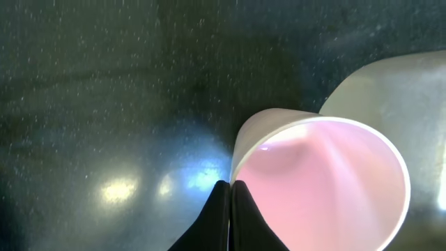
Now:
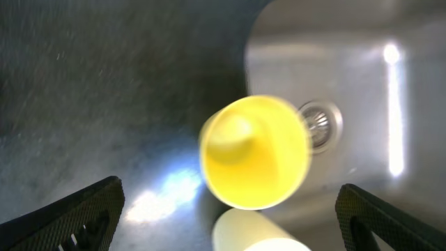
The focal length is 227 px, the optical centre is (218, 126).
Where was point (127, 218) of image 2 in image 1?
out of view
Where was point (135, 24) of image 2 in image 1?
[168, 129]
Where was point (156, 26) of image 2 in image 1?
[193, 128]
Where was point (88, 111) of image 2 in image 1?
[117, 233]
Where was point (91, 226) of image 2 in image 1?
on the gripper
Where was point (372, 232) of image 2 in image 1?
on the gripper
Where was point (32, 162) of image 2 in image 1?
out of view
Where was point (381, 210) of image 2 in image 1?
on the gripper
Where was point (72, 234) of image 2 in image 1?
on the gripper
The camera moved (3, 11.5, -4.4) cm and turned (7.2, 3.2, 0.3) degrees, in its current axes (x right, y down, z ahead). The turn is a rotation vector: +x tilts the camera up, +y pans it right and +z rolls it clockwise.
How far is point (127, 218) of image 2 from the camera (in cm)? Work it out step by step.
In image 1: out of view, so can't triangulate
Estimated depth ~ 20.6 cm
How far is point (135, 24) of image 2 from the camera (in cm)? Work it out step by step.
In image 1: (168, 129)
Lens distortion: small
Corrected for the turn = (168, 129) rotated by (-7.2, -3.2, -0.3) degrees = (154, 158)
Disparity in y = 158 - 24 = 134 px
Pixels from centre = 158 - 126 = 32 px
Depth = (focal length * move down - pixels from centre * move ahead) / disparity = (227 * 11.5 - 32 * (-4.4)) / 134 = (2610.5 - (-140.8)) / 134 = 2751.3 / 134 = 20.5 cm
